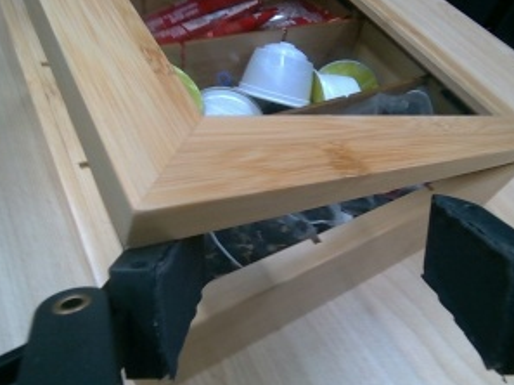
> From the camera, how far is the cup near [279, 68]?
Approx. 22.0 cm.
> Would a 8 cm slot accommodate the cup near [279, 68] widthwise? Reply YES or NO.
YES.
